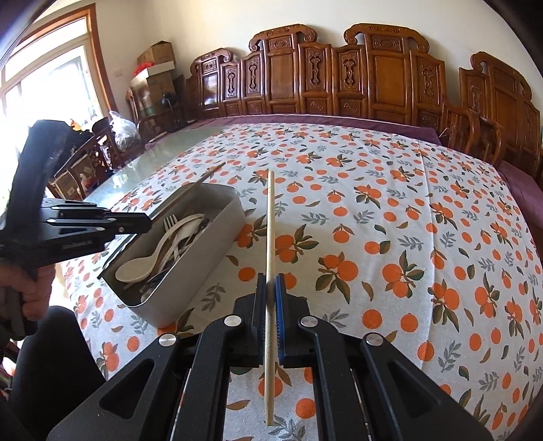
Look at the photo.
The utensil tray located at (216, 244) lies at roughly 10 inches from the camera.
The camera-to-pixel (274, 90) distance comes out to 48 inches.
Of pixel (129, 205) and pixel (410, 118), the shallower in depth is pixel (129, 205).
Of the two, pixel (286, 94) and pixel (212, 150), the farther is pixel (286, 94).
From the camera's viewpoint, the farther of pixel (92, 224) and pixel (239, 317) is pixel (92, 224).
